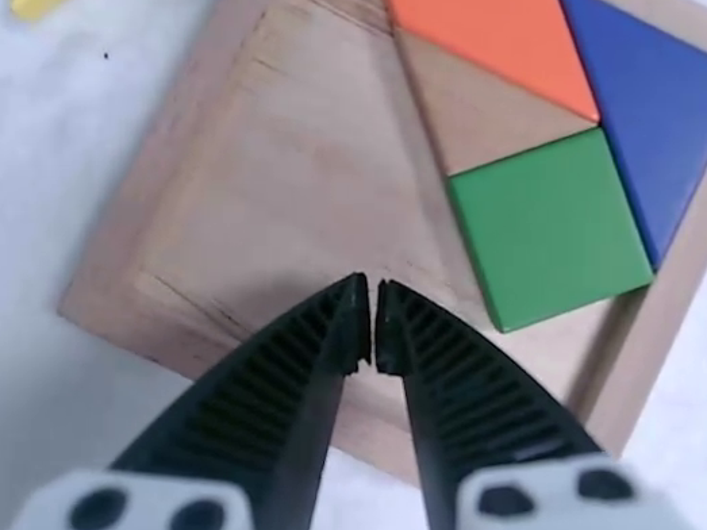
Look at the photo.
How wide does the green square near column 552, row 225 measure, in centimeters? about 3.5 cm
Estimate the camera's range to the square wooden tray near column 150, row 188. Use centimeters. about 13.5 cm
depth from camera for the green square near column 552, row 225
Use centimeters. about 13.0 cm
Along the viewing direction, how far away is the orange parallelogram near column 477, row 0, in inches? about 5.3 in
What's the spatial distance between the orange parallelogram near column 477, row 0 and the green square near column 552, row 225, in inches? about 2.0 in
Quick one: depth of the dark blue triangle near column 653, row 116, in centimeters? about 13.2 cm
